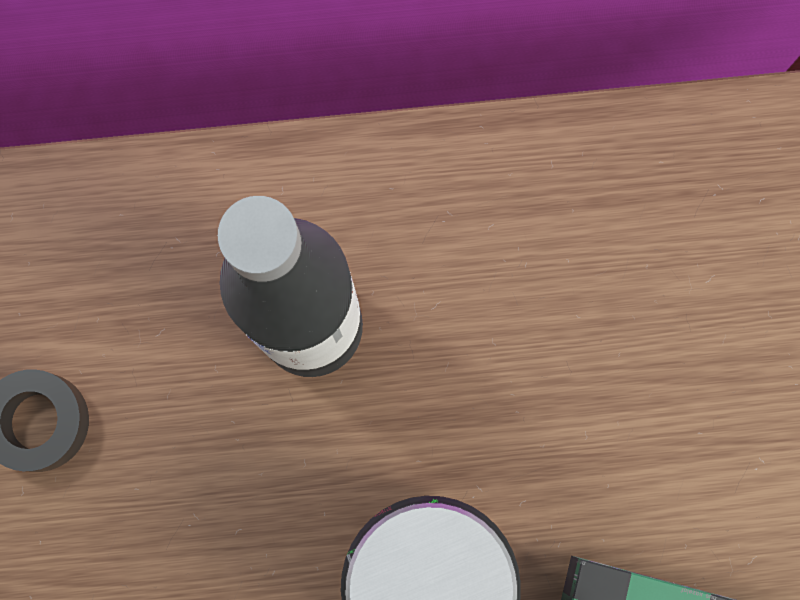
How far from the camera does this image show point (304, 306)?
1.594 feet

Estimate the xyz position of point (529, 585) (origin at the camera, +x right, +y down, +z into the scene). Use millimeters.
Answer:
(72, 159, 625)

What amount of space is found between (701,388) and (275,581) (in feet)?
0.870

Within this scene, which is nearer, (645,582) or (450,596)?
(450,596)

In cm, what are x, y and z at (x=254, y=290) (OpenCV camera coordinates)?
(-6.0, -0.4, 46.3)

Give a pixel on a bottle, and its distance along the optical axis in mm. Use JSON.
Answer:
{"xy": [288, 287], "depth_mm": 460}

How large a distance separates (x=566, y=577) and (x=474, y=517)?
14.2cm

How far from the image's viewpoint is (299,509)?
0.633m

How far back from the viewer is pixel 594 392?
64.3 cm

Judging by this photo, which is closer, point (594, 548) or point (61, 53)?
point (594, 548)

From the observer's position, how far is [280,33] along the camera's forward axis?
31.83 inches

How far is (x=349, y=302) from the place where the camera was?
529mm

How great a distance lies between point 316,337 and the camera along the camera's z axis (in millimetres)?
513

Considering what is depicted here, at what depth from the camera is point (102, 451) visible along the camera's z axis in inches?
25.20

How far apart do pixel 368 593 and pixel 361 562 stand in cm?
1.4

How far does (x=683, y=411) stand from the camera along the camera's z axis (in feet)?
2.102

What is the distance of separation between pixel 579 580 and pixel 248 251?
277mm

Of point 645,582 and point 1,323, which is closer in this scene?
point 645,582
